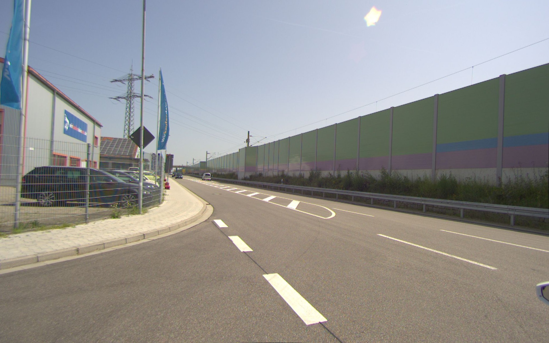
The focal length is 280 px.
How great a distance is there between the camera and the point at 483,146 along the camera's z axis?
14996 mm

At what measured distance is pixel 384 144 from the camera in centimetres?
2174

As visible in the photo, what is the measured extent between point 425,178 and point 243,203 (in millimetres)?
11653

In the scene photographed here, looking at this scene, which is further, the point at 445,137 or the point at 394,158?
the point at 394,158

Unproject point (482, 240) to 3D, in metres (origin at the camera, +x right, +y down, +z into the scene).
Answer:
(5.21, 1.63, 7.13)

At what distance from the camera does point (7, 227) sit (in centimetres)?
647

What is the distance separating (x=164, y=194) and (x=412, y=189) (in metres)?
15.2

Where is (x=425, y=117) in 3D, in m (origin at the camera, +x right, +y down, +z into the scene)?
(9.73, -3.53, 18.45)

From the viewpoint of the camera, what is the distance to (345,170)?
2615cm

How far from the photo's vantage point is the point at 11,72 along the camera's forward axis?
5.61 metres

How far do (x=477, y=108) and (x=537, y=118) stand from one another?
285 cm

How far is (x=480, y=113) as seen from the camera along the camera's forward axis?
15.3 meters

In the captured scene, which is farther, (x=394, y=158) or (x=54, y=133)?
(x=54, y=133)

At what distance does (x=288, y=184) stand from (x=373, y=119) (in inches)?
449

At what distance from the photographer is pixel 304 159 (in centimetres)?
3401

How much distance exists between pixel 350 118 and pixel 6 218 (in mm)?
23844

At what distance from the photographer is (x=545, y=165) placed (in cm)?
1255

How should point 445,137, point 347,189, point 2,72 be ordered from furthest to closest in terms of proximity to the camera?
1. point 347,189
2. point 445,137
3. point 2,72

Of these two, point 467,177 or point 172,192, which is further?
point 172,192

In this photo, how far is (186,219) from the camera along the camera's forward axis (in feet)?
29.8

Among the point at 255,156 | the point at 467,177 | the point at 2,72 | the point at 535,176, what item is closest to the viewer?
the point at 2,72

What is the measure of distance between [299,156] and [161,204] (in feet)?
82.2

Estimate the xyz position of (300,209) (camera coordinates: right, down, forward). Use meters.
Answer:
(1.07, 1.54, 12.47)
